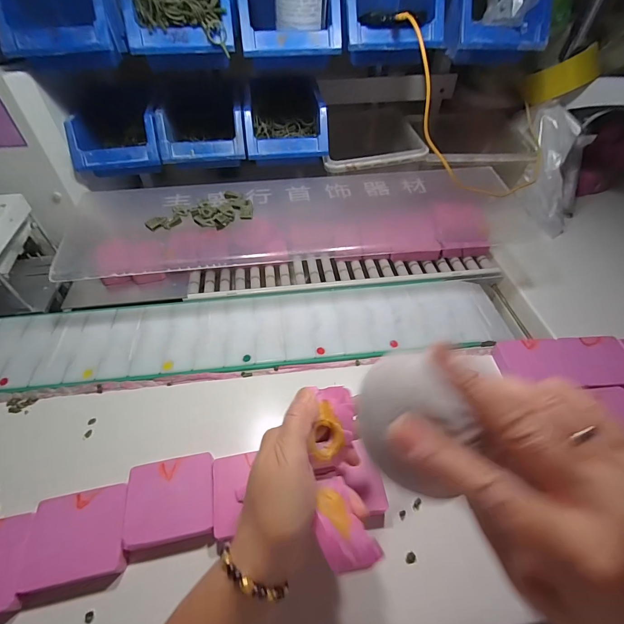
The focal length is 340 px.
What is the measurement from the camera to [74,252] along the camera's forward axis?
449mm

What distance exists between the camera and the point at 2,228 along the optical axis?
442 mm

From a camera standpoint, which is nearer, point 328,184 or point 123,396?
point 123,396

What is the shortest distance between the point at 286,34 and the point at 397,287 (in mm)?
356

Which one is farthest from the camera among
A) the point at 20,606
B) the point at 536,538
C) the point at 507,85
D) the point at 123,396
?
the point at 507,85

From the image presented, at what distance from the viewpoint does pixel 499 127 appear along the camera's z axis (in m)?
0.66

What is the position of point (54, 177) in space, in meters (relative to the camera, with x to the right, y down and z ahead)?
(-0.372, -0.195, 0.490)

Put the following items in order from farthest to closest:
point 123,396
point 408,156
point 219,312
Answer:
1. point 408,156
2. point 219,312
3. point 123,396

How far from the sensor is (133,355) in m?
0.43

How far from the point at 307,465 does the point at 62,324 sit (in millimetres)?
413

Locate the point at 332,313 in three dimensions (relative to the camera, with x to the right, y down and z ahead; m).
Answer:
(0.028, 0.002, 0.479)

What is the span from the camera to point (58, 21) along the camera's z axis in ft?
1.51

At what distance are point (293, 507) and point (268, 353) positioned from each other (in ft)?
0.77

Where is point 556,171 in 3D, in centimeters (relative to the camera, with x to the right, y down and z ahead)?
(40.9, -23.5, 58.2)

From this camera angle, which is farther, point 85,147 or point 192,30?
point 85,147

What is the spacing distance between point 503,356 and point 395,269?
0.669ft

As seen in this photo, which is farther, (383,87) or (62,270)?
(383,87)

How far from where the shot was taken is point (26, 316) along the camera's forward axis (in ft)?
1.54

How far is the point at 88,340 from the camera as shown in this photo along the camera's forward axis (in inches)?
17.47

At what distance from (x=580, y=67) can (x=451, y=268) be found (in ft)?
1.17

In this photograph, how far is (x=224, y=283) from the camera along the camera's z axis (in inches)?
20.91

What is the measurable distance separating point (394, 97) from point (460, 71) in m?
0.12

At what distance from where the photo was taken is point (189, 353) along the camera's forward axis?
430 millimetres
